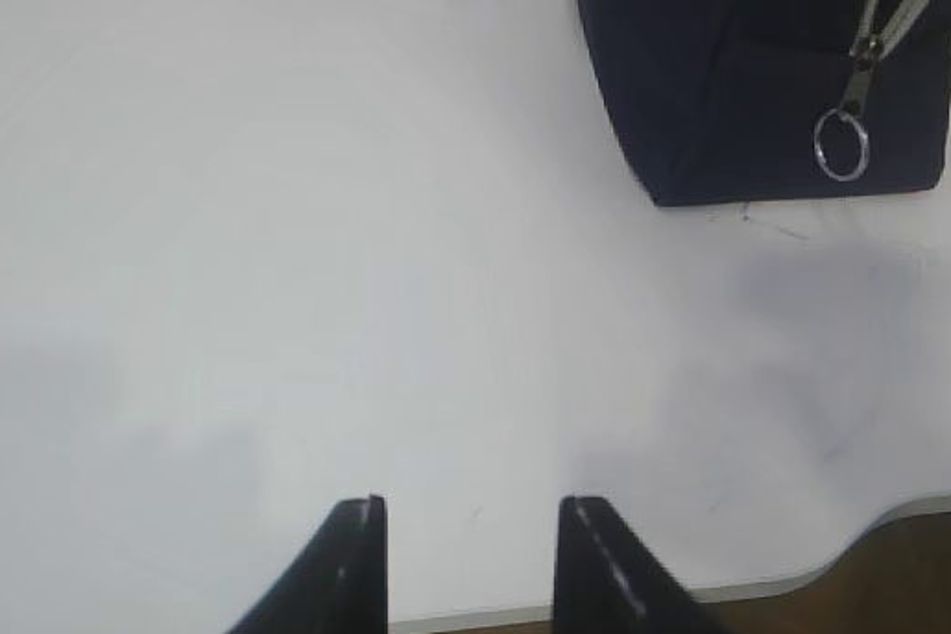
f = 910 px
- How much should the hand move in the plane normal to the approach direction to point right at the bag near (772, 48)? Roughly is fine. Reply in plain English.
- In the gripper's frame, pointing the fingers straight at the bag near (772, 48) calls for a shift of 0.12 m right and 0.05 m up.
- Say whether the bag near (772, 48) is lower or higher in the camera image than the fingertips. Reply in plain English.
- The bag near (772, 48) is higher in the camera image.
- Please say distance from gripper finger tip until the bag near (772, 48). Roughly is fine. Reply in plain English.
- The gap between the jaw tips and the bag near (772, 48) is about 0.31 m.
